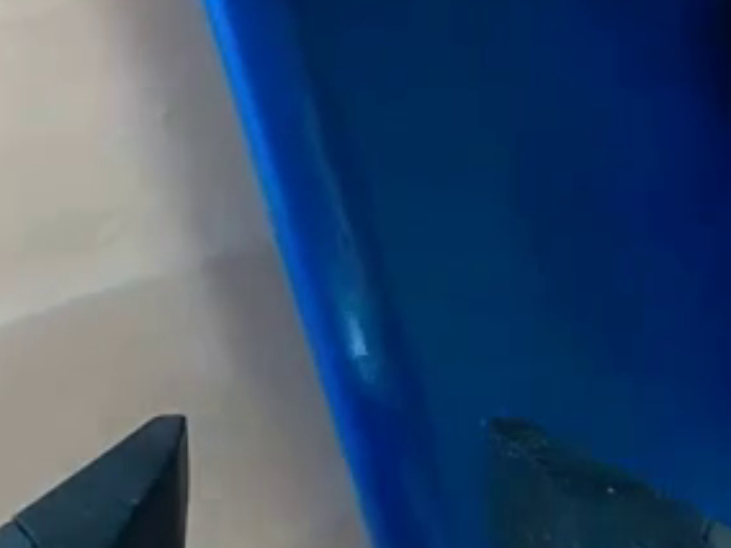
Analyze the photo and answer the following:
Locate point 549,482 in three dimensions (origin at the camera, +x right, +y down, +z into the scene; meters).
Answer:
(0.019, 0.022, 0.087)

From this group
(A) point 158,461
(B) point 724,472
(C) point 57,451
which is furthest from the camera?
(B) point 724,472

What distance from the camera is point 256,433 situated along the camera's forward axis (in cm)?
13.8

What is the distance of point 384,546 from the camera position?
0.131 meters

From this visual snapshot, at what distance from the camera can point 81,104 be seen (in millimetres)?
129

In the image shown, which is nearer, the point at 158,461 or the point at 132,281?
the point at 158,461

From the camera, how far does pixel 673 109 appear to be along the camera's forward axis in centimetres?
17.1

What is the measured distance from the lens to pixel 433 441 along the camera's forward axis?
14.6cm

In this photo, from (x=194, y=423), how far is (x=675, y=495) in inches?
3.79

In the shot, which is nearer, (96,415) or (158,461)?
(158,461)

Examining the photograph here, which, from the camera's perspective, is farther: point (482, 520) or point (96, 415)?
point (482, 520)

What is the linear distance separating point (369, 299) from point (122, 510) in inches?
2.55

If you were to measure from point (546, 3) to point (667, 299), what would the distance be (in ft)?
0.200

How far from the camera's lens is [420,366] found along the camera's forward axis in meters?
0.147

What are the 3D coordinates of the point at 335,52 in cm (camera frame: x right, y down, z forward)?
(-0.5, -3.7, 14.4)

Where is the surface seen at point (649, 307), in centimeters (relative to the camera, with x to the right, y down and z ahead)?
(5.4, 0.7, 16.7)

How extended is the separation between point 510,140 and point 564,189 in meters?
0.014

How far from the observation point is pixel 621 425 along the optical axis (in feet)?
0.537

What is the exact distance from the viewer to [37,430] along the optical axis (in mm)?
124

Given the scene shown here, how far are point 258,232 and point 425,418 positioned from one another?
0.141ft

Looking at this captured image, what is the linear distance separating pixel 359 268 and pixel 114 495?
7.2 cm

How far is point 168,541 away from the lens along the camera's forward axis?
87 mm

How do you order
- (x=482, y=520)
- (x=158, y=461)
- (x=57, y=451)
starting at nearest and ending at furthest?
1. (x=158, y=461)
2. (x=57, y=451)
3. (x=482, y=520)
